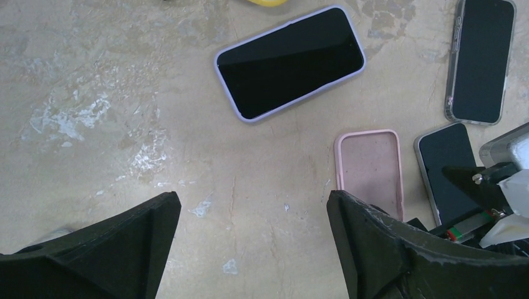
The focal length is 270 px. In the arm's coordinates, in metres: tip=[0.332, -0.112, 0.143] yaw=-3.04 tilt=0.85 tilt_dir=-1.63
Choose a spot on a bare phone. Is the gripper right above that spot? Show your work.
Bare phone: at (483, 23)
Spot straight below the gripper: (237, 176)
Offset right in the image ≈ 0.286 m
Offset up in the image ≈ 0.180 m
Image right, in the arm's axes = (cos(yaw), sin(yaw)) = (cos(-3.04), sin(-3.04)) = (-0.995, -0.101)
Image up, in the arm's axes = (-sin(yaw), cos(yaw)) = (0.101, -0.995)
Move = offset right × image right + offset up × image up = 0.286 × (-0.995, -0.101) + 0.180 × (0.101, -0.995) = (-0.266, -0.208) m
Target = tip + move = (0.332, -0.112) + (-0.266, -0.208) = (0.066, -0.320) m
Distance to move = √((-0.266)² + (-0.208)²) = 0.338 m
Lined up (within 0.02 m)? 0.338 ≥ 0.02, so no
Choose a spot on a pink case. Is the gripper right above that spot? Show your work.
Pink case: at (368, 149)
Spot straight below the gripper: (237, 176)
Offset right in the image ≈ 0.147 m
Offset up in the image ≈ 0.030 m
Image right, in the arm's axes = (cos(yaw), sin(yaw)) = (cos(-3.04), sin(-3.04)) = (-0.995, -0.101)
Image up, in the arm's axes = (-sin(yaw), cos(yaw)) = (0.101, -0.995)
Move = offset right × image right + offset up × image up = 0.147 × (-0.995, -0.101) + 0.030 × (0.101, -0.995) = (-0.143, -0.045) m
Target = tip + move = (0.332, -0.112) + (-0.143, -0.045) = (0.189, -0.157) m
Distance to move = √((-0.143)² + (-0.045)²) = 0.150 m
Lined up (within 0.02 m)? 0.150 ≥ 0.02, so no
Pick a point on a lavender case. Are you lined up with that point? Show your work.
Lavender case: at (327, 85)
Spot straight below the gripper: (237, 176)
Offset right in the image ≈ 0.090 m
Offset up in the image ≈ 0.094 m
Image right, in the arm's axes = (cos(yaw), sin(yaw)) = (cos(-3.04), sin(-3.04)) = (-0.995, -0.101)
Image up, in the arm's axes = (-sin(yaw), cos(yaw)) = (0.101, -0.995)
Move = offset right × image right + offset up × image up = 0.090 × (-0.995, -0.101) + 0.094 × (0.101, -0.995) = (-0.080, -0.103) m
Target = tip + move = (0.332, -0.112) + (-0.080, -0.103) = (0.252, -0.215) m
Distance to move = √((-0.080)² + (-0.103)²) = 0.130 m
Lined up (within 0.02 m)? 0.130 ≥ 0.02, so no
